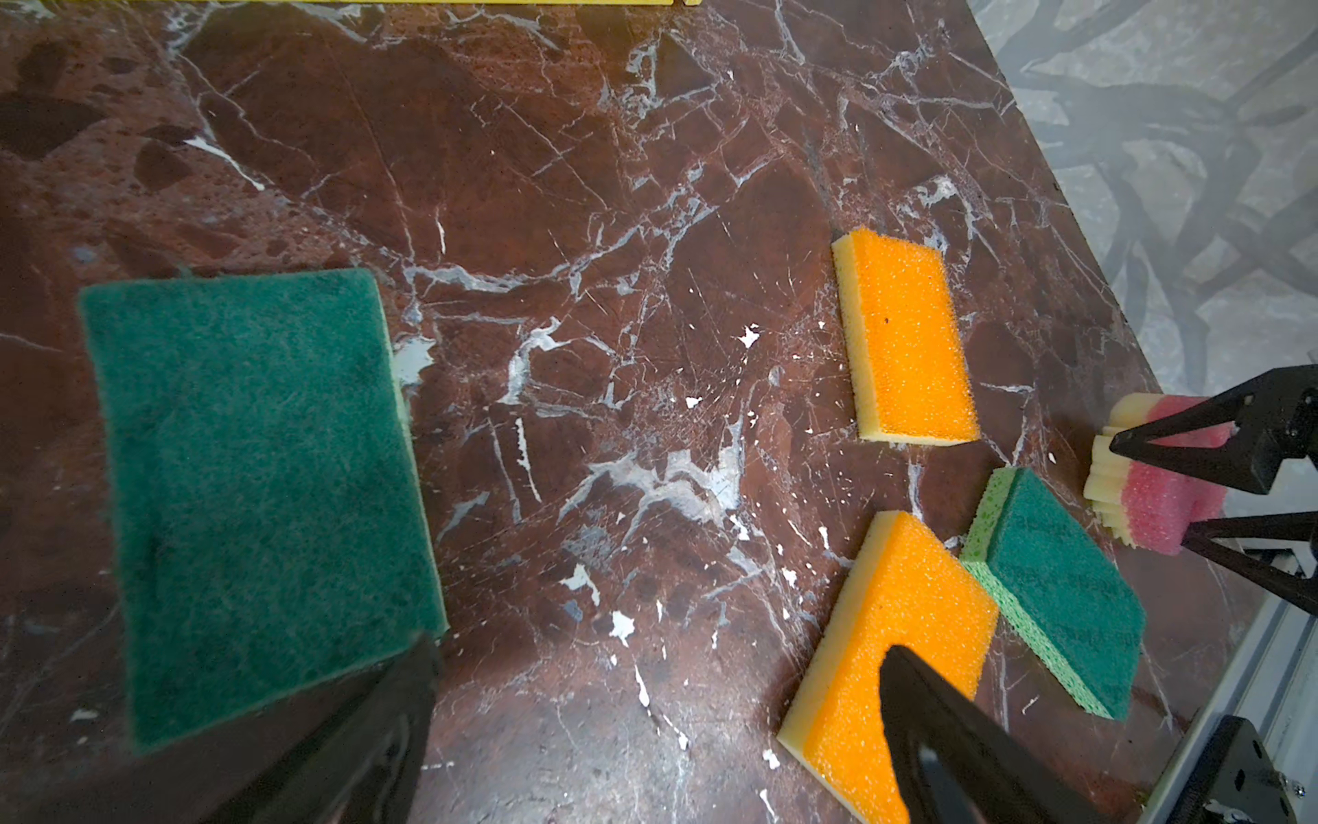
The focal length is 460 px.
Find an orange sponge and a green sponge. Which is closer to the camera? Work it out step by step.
Orange sponge: pixel (899, 318), depth ≈ 26.3 cm
Green sponge: pixel (281, 581), depth ≈ 13.1 cm
Comparison: 13.1 < 26.3
Closer: green sponge
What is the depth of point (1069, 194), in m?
0.480
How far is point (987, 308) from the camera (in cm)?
33.4
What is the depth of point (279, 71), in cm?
18.3
